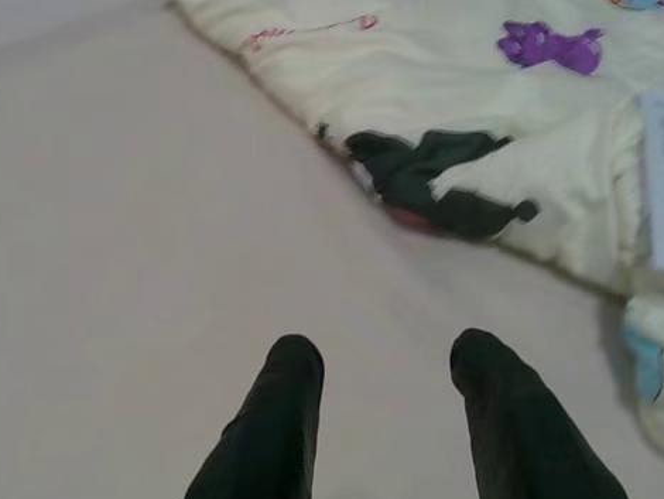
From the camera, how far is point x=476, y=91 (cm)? 51.7 cm
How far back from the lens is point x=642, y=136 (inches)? 16.8 in
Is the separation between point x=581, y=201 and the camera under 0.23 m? nope
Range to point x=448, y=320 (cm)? 43.3 cm
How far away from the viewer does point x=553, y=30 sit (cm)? 59.1 cm
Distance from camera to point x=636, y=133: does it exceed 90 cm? nope
